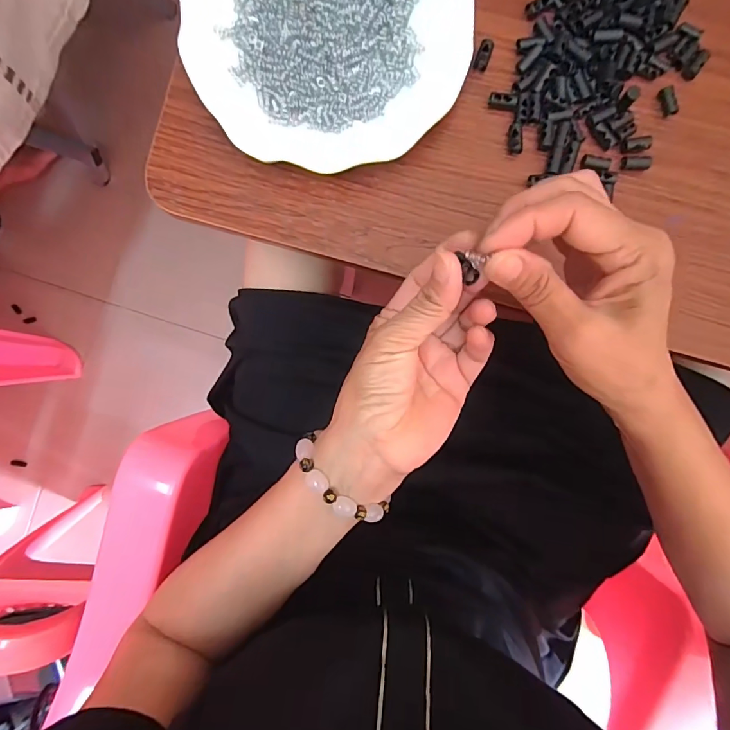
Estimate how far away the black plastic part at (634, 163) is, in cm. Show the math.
Edge pixels: (620, 163), (652, 163)
Actual size ≈ 2.2 cm
Size in pixels = 652 - 620 = 32 px
Focal length ≈ 440 px
Depth = focal length * actual size / size in pixels = 440 * 2.2 / 32 = 30.3 cm
